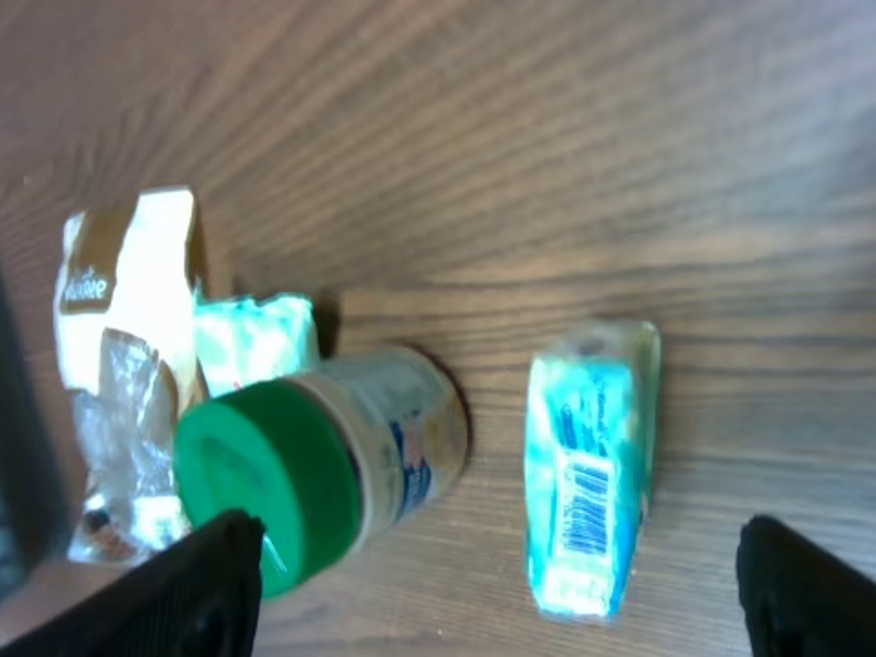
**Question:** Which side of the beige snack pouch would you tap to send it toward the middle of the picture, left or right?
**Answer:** Left

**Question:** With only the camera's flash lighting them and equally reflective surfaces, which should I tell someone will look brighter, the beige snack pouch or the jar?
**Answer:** The jar

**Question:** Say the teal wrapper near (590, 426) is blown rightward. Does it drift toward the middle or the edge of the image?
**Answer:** The edge

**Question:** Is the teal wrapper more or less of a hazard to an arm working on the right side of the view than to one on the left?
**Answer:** More

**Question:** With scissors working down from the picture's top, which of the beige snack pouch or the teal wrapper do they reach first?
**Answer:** The beige snack pouch

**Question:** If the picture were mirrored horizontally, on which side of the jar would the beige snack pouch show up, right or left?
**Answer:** Right

